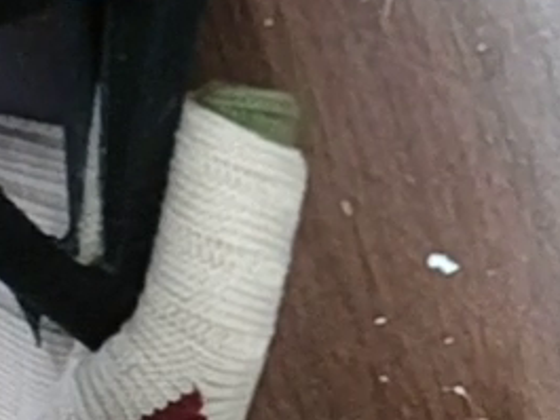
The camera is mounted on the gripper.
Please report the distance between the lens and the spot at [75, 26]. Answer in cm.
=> About 11.2 centimetres
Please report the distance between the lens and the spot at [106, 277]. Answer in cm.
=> About 11.1 centimetres
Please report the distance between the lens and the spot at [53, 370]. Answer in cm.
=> About 13.3 centimetres
